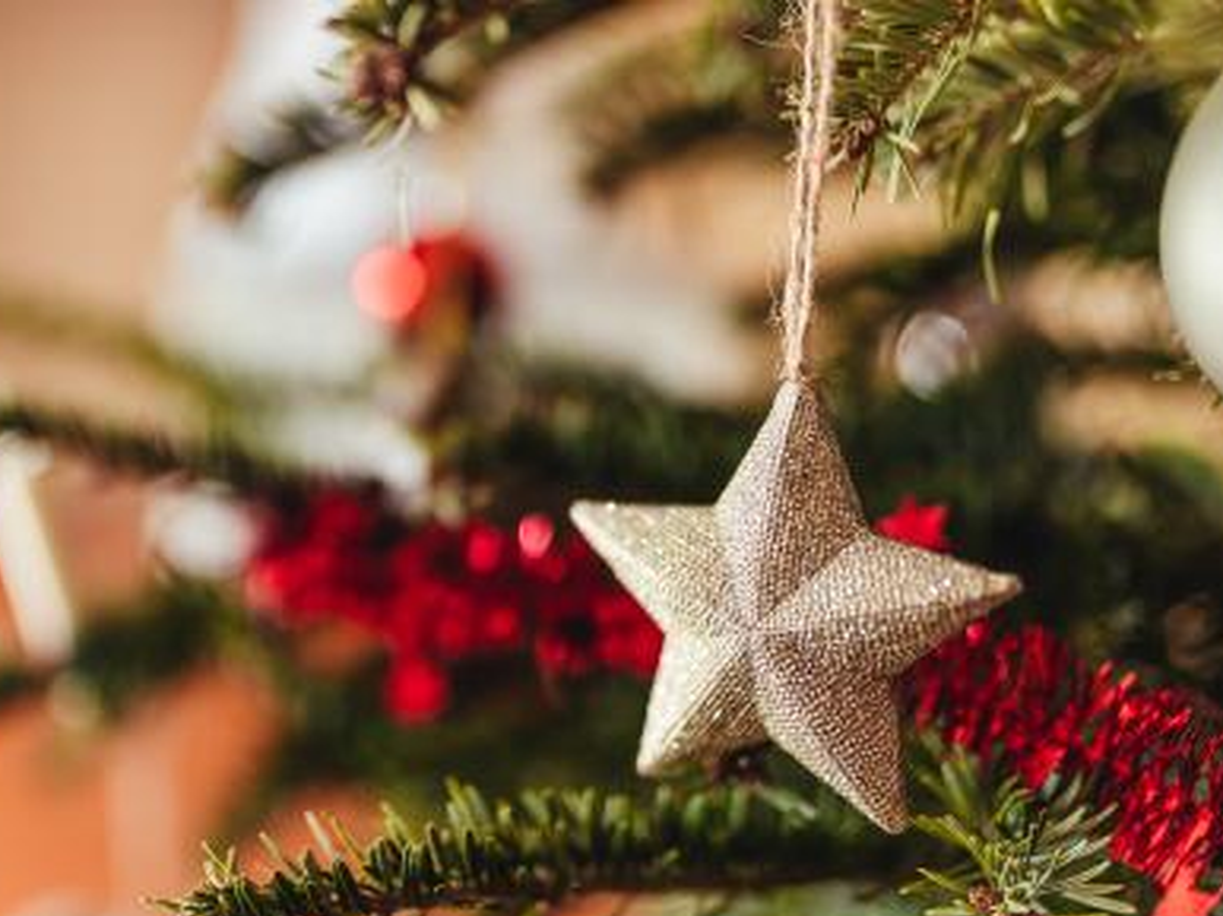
<question>How far is the pine branch at (524, 860) away from the gold star ornament at (787, 613)?
A: 13.6cm B: 6.4cm</question>
<answer>B</answer>
<question>i need the depth for the gold star ornament at (787, 613)
A: 47.4cm B: 100.6cm</question>
<answer>A</answer>
<question>Please compute the straight-line distance between the spot at pixel (676, 812) and the spot at pixel (952, 14).
A: 4.5cm B: 15.5cm C: 8.3cm D: 2.4cm</question>
<answer>B</answer>
<question>Say the depth of the pine branch at (524, 860).
A: 22.6cm B: 10.4cm C: 49.2cm D: 4.8cm</question>
<answer>C</answer>
<question>Based on this photo, what's the distance between the spot at pixel (676, 724) and the spot at pixel (812, 524)?
A: 4.1cm B: 11.9cm C: 7.0cm D: 20.2cm</question>
<answer>A</answer>
